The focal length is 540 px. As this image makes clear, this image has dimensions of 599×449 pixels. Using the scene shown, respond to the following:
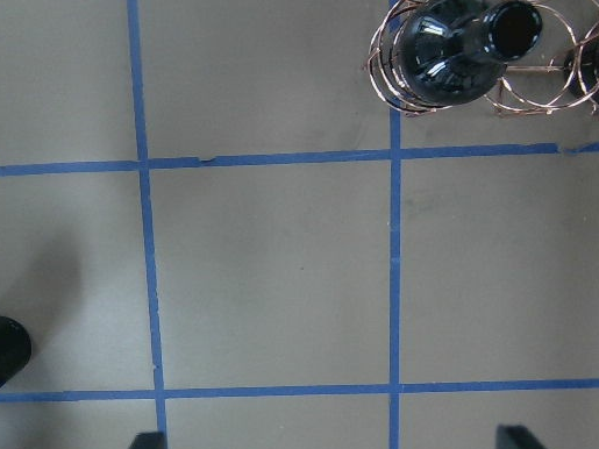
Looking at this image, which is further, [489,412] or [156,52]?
[489,412]

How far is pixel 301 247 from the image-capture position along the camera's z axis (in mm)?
539

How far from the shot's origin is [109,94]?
0.521 m

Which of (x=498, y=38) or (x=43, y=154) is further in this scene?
(x=43, y=154)

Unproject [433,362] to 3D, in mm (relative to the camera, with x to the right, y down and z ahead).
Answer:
(137, 142, 555)

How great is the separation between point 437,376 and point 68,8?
511 millimetres

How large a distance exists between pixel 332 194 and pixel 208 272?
0.147 meters

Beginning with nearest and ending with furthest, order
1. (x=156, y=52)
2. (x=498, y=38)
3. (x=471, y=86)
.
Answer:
(x=498, y=38) < (x=471, y=86) < (x=156, y=52)

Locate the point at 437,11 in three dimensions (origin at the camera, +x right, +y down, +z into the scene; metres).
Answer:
(0.088, -0.135, 0.350)

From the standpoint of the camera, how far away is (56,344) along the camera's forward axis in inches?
21.93

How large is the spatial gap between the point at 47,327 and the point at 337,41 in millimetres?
410

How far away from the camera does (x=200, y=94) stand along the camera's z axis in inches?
20.46

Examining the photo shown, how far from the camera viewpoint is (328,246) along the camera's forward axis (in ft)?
1.769

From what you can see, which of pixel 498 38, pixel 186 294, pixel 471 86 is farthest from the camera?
pixel 186 294

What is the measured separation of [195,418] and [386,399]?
0.202 metres

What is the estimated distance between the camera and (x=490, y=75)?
0.350 meters

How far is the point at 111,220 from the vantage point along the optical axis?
53.8cm

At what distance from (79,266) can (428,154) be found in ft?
1.199

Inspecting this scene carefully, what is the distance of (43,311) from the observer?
0.552m

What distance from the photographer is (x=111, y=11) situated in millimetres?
509

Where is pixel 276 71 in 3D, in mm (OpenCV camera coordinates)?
(-22, -144, 516)

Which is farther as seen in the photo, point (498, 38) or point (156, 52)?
point (156, 52)

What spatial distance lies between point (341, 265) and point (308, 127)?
0.140 m
